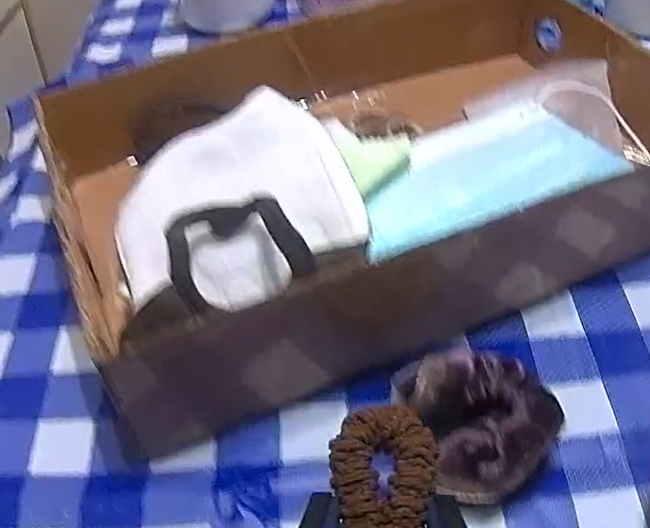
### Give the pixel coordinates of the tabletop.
<8, 439>

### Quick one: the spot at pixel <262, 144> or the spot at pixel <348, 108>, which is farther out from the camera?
the spot at pixel <348, 108>

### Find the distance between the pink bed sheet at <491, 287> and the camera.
not in view

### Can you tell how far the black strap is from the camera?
31.1 cm

